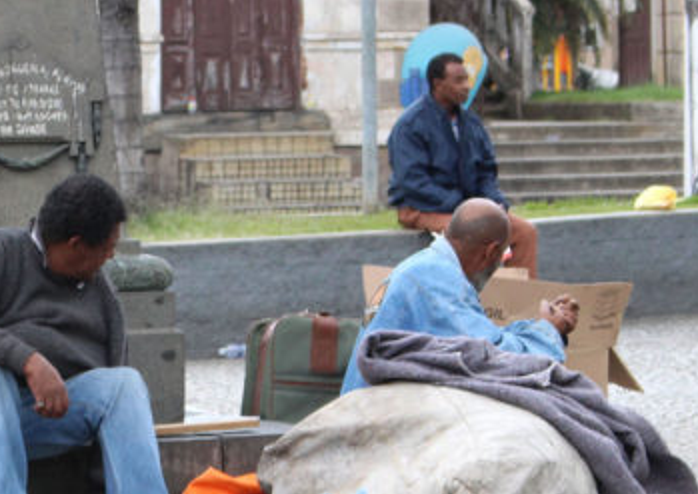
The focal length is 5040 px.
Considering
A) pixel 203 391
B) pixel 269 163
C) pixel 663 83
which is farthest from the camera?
pixel 663 83

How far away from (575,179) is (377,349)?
29.7m

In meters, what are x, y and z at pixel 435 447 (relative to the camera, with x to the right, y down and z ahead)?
(0.25, 0.57, 14.42)

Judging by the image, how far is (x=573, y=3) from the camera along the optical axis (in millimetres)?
54536

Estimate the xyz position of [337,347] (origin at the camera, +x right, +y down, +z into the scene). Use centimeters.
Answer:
(-4, 34, 1739)

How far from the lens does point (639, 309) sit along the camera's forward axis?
30.6 meters

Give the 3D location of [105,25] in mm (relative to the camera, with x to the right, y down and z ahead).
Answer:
(-1542, -1404, 31877)

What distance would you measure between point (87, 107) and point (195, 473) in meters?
1.32

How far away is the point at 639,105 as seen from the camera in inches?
1942

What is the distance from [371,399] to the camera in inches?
591

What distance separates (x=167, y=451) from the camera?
1622 centimetres

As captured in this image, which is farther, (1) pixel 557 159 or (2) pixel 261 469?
(1) pixel 557 159

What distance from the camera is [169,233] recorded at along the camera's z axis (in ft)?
94.2

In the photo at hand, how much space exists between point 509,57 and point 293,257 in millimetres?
24077

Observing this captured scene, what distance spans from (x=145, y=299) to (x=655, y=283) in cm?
1397

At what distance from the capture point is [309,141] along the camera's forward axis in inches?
1751

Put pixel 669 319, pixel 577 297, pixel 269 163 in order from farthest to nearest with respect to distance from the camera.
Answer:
1. pixel 269 163
2. pixel 669 319
3. pixel 577 297

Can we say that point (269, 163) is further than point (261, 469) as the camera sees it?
Yes

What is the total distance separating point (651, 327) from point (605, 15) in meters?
26.2

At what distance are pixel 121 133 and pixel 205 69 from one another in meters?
12.5

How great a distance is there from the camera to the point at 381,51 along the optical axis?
4553 cm

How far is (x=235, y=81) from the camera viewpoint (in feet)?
147

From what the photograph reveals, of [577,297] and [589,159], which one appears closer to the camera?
[577,297]
